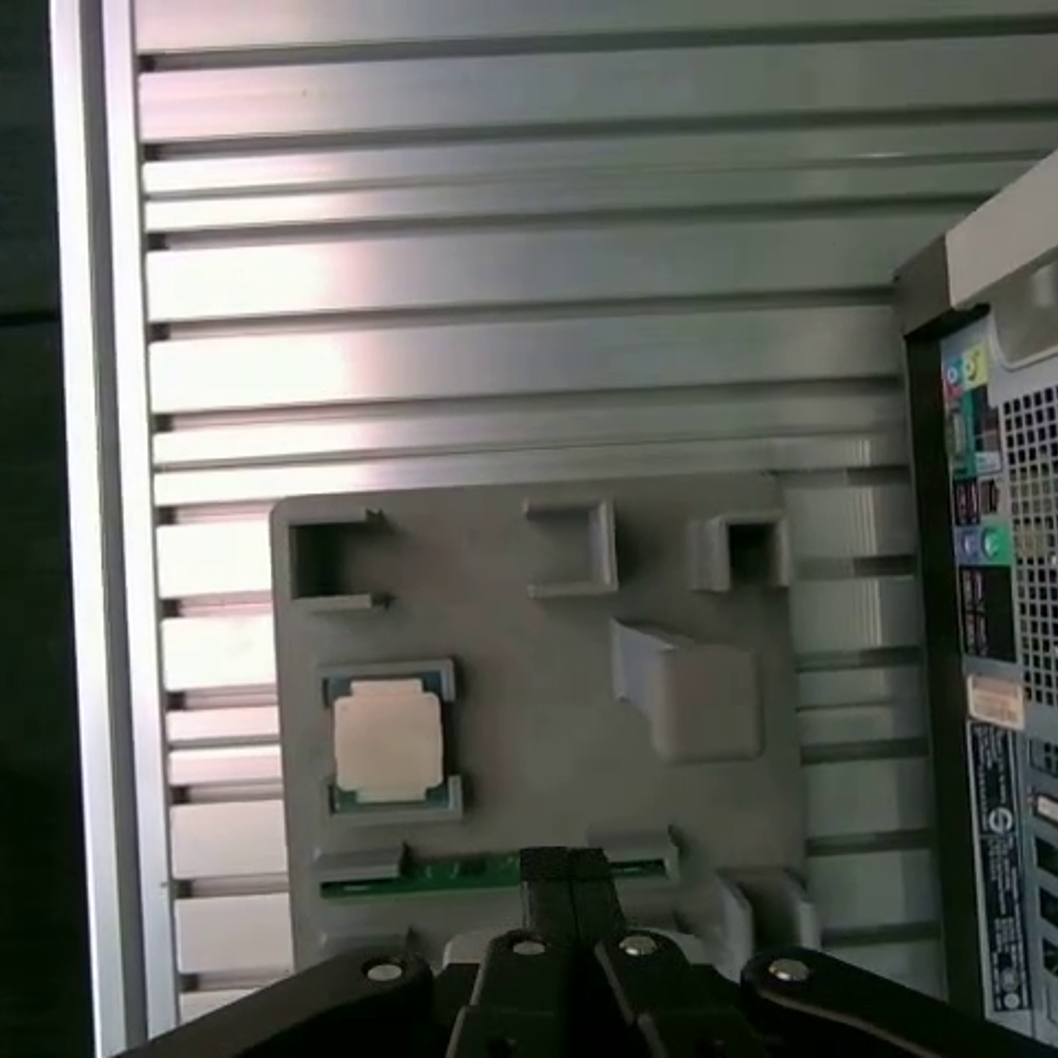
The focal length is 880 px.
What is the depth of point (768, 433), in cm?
38.1
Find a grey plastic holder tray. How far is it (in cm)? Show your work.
Pixel: (594, 627)
Opposite edges: (282, 743), (795, 715)
Size in pixels = sqrt((795 - 282)**2 + (743 - 715)**2) = 514 px
True size ~ 21.7 cm
Depth = focal length * true size / size in pixels = 880 * 21.7 / 514 = 37.2 cm
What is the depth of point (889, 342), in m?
0.383
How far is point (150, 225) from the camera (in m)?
0.380
